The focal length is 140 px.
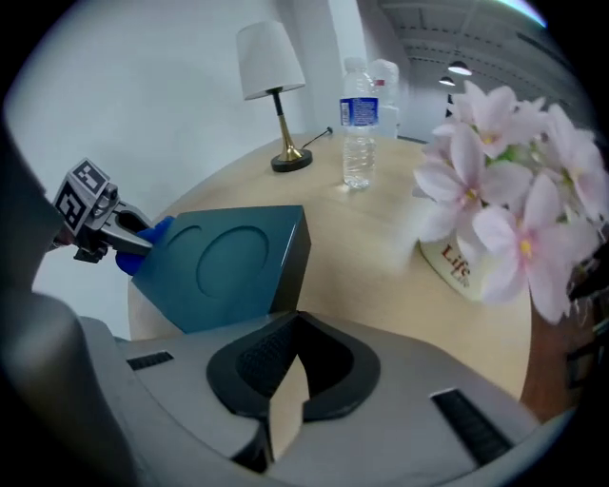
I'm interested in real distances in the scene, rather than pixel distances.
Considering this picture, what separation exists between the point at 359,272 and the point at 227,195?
0.392 m

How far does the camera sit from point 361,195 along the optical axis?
0.841ft

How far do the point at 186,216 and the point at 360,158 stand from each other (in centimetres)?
30.7

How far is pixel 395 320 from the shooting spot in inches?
4.80

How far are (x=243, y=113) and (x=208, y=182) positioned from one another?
0.397m

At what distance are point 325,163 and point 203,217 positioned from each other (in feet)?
1.138

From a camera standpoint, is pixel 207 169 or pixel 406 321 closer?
pixel 406 321

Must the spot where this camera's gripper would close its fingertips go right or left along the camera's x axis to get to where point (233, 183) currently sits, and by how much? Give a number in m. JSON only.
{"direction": "left", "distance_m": 0.217}

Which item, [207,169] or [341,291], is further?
[207,169]

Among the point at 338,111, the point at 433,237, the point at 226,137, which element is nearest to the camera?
the point at 433,237

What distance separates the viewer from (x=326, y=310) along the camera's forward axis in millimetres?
145

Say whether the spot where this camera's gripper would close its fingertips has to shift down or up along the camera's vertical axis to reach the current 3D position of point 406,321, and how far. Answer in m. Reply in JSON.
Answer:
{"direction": "down", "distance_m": 0.029}

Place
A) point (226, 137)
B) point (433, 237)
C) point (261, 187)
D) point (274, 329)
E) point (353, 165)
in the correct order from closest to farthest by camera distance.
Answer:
point (274, 329) → point (433, 237) → point (353, 165) → point (261, 187) → point (226, 137)

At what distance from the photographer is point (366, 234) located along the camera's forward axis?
198mm

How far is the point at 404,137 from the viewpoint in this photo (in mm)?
3216

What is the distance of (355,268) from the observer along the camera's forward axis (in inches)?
6.67

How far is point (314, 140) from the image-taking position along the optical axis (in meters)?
0.565

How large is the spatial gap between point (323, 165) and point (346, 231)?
0.829 feet

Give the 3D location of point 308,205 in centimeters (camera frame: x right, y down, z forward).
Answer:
(1.3, -6.7, 26.6)

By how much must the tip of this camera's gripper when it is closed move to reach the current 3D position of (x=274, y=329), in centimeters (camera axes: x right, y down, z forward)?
(-0.9, 0.0, -2.9)

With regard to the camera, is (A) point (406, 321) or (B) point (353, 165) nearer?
(A) point (406, 321)

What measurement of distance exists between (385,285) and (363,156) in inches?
8.49

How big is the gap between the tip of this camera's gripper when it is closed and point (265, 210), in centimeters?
10.3

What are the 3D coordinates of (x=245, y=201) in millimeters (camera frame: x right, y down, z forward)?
(-138, -98, 329)

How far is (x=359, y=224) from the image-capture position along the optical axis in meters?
0.212

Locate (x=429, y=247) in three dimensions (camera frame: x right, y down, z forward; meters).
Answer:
(0.156, 0.008, 0.141)

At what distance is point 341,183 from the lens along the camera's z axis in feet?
0.971
